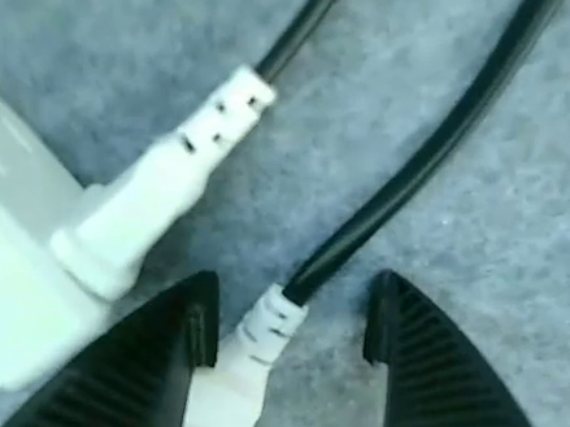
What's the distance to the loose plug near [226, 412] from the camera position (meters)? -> 0.115 meters
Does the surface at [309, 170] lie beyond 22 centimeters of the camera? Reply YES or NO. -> NO
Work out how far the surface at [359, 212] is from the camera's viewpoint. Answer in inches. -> 3.8 inches
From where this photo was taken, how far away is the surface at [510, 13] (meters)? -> 0.083 meters
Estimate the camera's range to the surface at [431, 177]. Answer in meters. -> 0.092 meters
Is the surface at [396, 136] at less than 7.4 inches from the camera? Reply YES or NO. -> YES
